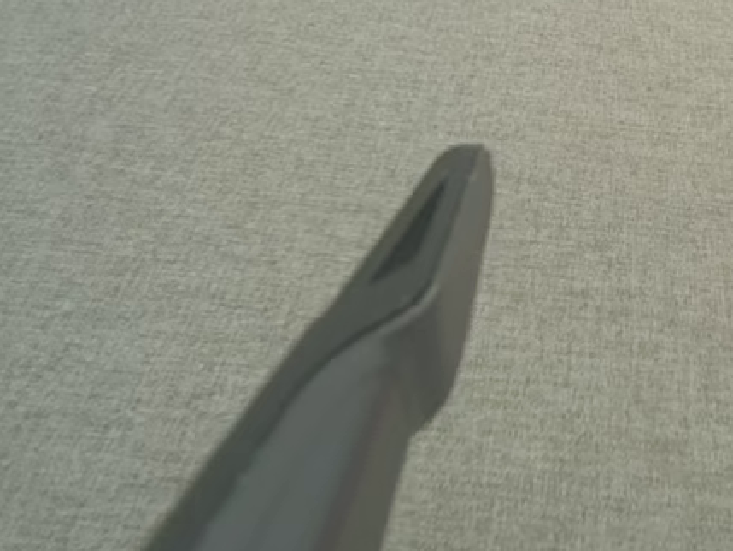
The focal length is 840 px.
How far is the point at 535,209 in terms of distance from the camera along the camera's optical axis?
219mm

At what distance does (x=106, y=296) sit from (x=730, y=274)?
0.481ft

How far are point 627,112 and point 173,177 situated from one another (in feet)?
0.412

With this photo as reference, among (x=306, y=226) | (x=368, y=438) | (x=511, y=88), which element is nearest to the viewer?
(x=368, y=438)

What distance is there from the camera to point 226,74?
0.267 meters

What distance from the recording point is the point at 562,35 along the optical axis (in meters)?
0.267

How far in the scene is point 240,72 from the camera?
10.52 inches

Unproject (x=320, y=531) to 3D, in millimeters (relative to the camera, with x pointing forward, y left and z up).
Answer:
(74, 3, -20)

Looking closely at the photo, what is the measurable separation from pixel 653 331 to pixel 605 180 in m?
0.049

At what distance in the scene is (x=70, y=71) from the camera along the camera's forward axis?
27.5 cm

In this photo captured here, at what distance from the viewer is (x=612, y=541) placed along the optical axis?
0.169 meters

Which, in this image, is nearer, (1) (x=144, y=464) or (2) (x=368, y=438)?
(2) (x=368, y=438)

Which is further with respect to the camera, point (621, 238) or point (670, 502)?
point (621, 238)

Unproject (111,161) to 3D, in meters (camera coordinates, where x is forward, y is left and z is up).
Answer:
(0.248, 0.065, 0.031)

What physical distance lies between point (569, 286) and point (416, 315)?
12.4cm

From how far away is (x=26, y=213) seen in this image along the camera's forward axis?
23.9 cm

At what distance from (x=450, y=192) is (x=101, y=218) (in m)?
0.153

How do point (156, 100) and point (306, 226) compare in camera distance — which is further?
point (156, 100)

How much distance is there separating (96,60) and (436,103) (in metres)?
0.103

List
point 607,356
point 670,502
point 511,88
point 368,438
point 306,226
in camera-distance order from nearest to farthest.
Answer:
point 368,438 → point 670,502 → point 607,356 → point 306,226 → point 511,88

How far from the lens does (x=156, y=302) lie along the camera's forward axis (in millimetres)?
217

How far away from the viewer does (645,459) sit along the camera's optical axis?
0.176m

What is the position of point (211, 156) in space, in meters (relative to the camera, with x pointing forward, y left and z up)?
(0.244, 0.040, 0.032)
